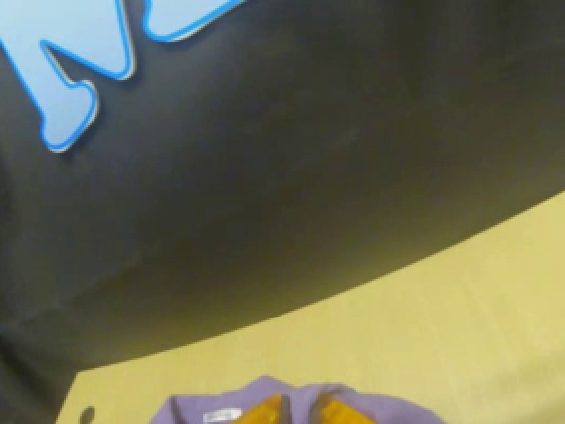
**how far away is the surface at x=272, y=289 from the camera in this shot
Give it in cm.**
Somewhere near 40.6 cm.

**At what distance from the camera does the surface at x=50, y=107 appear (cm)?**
30.6 cm.

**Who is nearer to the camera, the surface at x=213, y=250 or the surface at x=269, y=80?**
the surface at x=269, y=80

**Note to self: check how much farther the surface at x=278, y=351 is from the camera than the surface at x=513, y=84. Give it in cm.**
The surface at x=278, y=351 sits 11.8 cm further back.

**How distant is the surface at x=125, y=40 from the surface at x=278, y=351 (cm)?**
Just about 41.2 cm.

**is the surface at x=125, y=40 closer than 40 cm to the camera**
Yep.

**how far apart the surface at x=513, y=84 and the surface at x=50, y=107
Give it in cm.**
Close to 48.2 cm.

